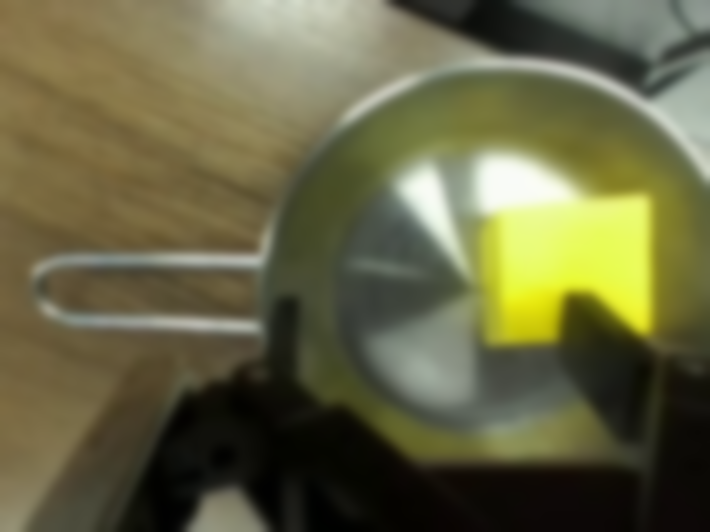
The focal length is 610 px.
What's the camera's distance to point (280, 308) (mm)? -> 150 millimeters
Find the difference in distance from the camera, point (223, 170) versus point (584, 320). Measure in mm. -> 36 millimeters
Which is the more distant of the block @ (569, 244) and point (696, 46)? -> point (696, 46)
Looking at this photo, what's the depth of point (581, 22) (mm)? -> 871 millimeters
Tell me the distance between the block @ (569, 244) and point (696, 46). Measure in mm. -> 250 millimeters
